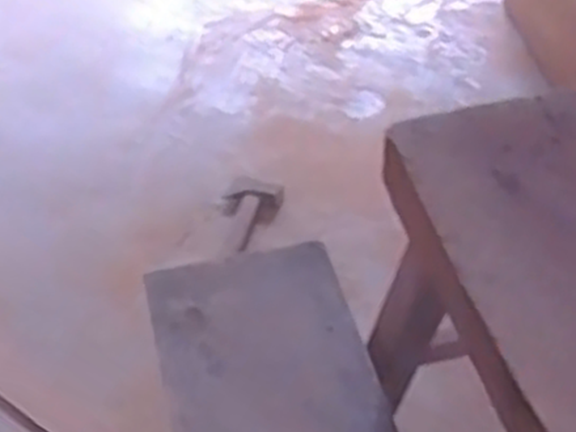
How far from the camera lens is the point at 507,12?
2206mm

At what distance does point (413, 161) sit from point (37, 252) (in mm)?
884

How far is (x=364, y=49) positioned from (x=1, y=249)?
2.942 feet

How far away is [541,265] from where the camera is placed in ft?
2.948

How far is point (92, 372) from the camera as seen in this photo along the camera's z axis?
139.5cm

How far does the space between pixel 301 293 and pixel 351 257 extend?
436 millimetres

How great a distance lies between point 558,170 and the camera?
1000mm

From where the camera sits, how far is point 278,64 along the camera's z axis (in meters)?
2.143

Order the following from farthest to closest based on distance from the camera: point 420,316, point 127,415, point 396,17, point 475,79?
point 396,17, point 475,79, point 127,415, point 420,316

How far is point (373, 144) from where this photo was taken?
178.3 centimetres

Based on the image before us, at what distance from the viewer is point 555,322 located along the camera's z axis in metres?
0.838

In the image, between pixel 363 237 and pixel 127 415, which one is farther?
pixel 363 237

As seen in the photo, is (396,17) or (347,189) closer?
(347,189)

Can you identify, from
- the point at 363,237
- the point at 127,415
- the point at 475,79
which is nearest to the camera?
the point at 127,415

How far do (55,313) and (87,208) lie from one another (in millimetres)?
282

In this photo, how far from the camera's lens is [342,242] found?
164.2 cm

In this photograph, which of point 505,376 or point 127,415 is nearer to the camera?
point 505,376

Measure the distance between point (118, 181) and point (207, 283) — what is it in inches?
28.06

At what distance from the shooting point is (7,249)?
1.692 metres

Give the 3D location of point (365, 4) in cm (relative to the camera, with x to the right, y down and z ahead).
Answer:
(17.4, -47.0, 231.7)

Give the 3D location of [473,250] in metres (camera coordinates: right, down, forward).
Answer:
(0.166, 0.031, 0.909)

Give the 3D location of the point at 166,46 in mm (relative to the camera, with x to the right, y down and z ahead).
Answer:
(-256, -355, 2175)

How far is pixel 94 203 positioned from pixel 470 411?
810 mm
